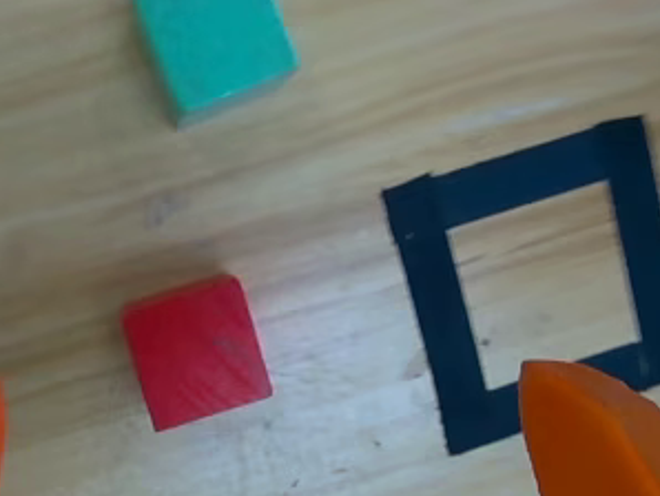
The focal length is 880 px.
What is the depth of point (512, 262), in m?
0.322
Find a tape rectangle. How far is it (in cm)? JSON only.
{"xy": [539, 280], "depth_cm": 32.3}
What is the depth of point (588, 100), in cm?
31.6
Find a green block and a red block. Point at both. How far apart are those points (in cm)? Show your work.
Green block: pixel (213, 32), depth: about 26.4 cm
Red block: pixel (196, 353), depth: about 27.5 cm
Offset across the image: about 9.8 cm
Depth offset = 27.5 - 26.4 = 1.1 cm
Straight-line distance = sqrt(offset across the image^2 + depth offset^2) = sqrt(9.8^2 + 1.1^2) = 9.9 cm
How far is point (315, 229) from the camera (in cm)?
31.4
